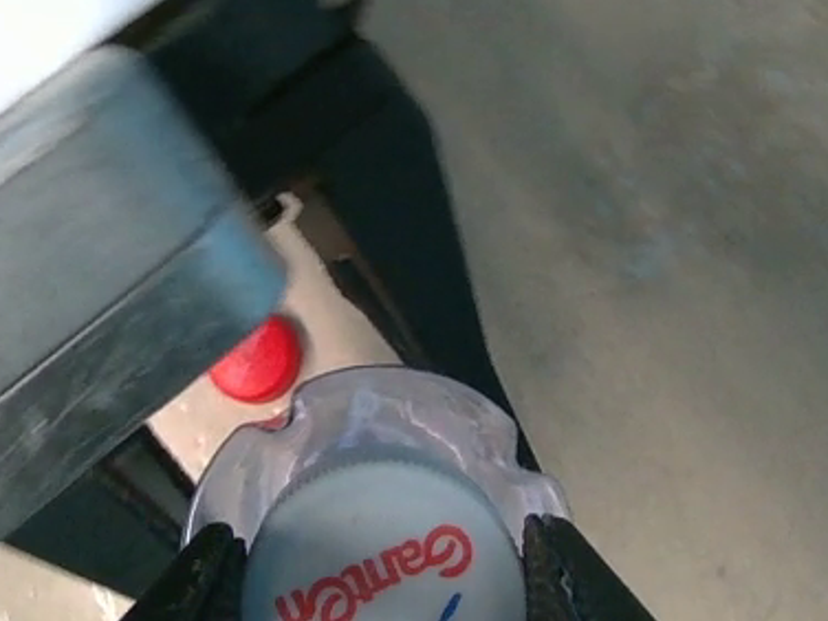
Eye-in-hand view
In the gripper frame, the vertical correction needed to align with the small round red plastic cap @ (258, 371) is 8.2cm down.
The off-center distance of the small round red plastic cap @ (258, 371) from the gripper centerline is 4.1cm to the left.
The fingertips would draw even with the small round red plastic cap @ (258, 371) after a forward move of 15.9cm.
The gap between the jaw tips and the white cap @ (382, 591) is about 0.5cm.
